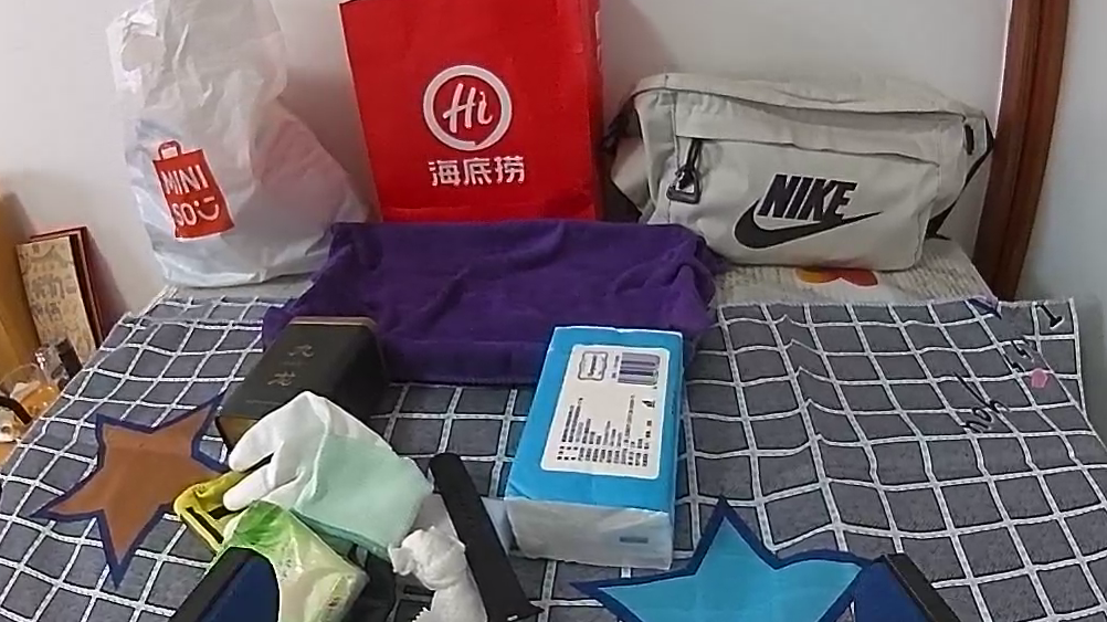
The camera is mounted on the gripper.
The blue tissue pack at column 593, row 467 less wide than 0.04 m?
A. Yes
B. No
B.
